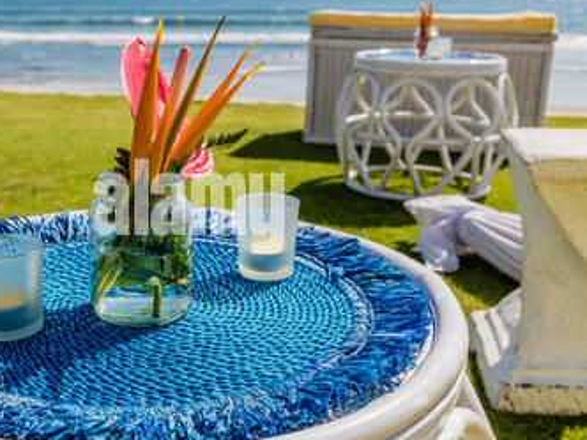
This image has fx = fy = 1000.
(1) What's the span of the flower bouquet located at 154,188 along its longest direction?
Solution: 0.258 metres
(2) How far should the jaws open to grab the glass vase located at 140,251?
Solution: 0.080 metres
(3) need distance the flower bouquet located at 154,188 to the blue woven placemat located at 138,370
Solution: 0.145 metres
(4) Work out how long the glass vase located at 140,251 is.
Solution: 0.114 metres
